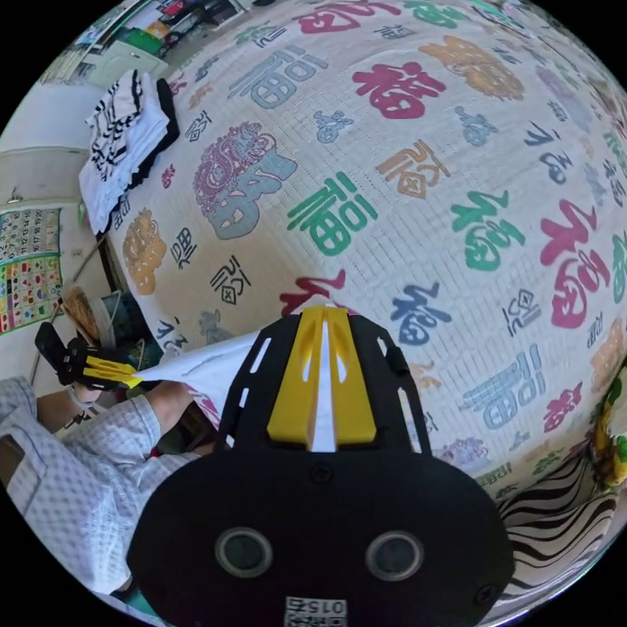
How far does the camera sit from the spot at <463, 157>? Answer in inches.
7.1 inches
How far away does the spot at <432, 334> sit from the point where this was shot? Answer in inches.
9.9 inches
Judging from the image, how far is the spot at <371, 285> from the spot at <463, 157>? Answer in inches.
8.7 inches
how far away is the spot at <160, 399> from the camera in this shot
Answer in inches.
20.5 inches
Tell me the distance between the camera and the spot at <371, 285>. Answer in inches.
10.2 inches
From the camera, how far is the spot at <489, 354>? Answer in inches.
9.1 inches
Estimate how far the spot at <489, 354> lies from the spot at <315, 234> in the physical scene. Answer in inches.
12.0 inches
